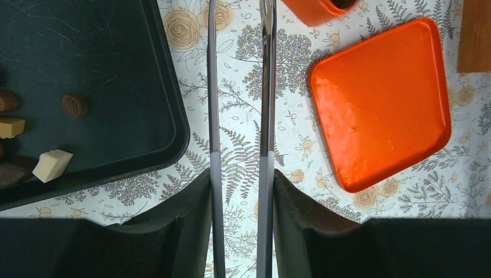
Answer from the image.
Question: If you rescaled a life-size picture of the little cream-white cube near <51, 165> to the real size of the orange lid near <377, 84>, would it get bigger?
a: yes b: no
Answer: a

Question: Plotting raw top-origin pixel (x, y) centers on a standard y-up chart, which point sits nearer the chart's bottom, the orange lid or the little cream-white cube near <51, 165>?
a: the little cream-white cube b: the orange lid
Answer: b

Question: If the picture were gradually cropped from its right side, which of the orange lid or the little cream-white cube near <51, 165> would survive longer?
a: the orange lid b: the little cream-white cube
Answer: b

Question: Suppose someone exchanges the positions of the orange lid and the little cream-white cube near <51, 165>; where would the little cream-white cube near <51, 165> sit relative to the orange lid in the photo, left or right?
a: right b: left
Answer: a

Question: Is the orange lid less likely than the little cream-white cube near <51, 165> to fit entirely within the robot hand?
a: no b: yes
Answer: b

